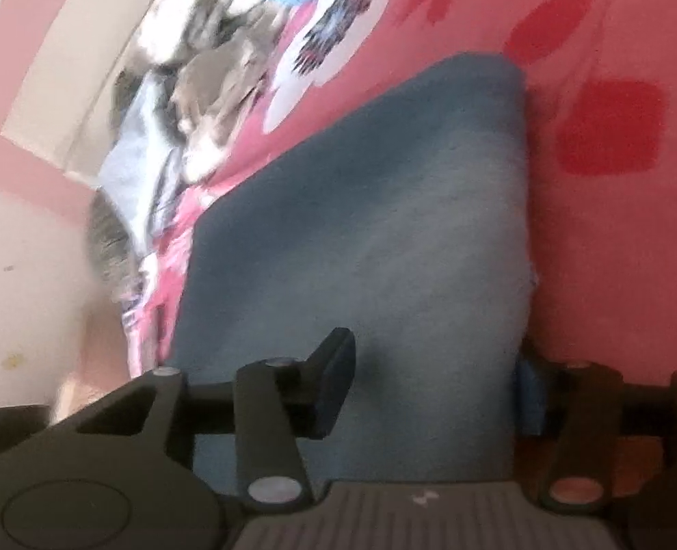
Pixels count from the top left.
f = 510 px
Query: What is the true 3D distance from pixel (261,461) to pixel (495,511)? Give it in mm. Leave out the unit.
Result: 32
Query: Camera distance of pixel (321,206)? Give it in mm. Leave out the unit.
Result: 202
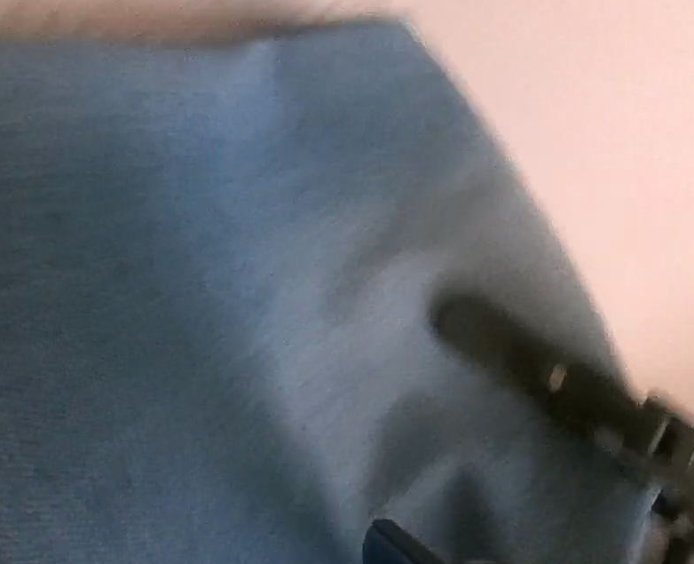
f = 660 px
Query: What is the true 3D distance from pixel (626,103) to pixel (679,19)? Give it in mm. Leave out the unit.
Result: 178
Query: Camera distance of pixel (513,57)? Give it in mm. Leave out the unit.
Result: 992
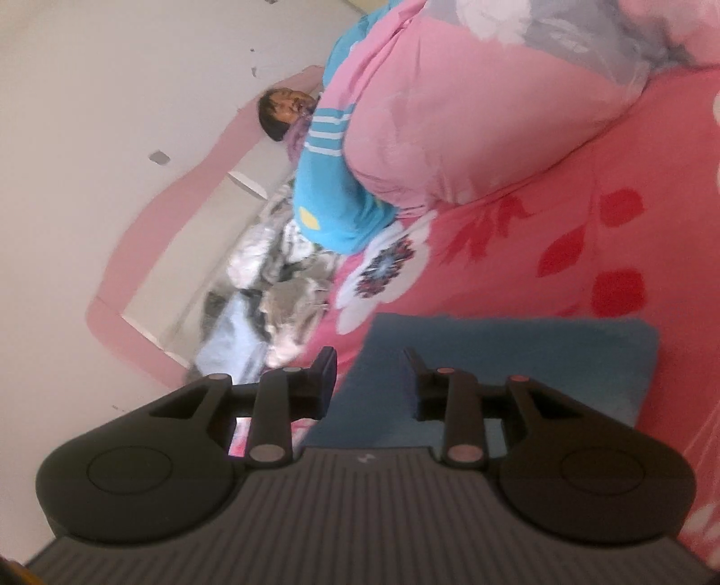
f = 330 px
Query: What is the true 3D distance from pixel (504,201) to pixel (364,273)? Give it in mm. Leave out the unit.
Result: 296
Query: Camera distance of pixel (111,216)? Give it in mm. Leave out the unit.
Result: 924
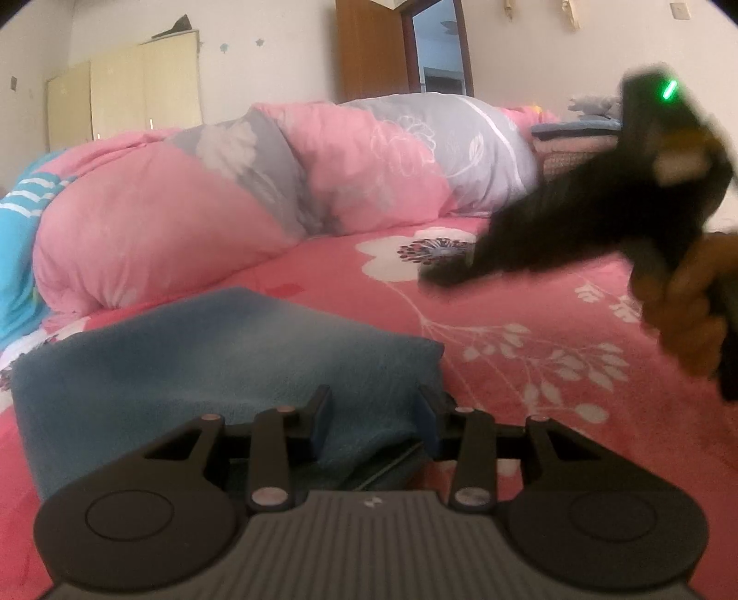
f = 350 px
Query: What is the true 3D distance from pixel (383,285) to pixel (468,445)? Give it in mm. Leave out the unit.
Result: 313
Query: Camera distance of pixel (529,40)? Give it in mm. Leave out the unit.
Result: 1288
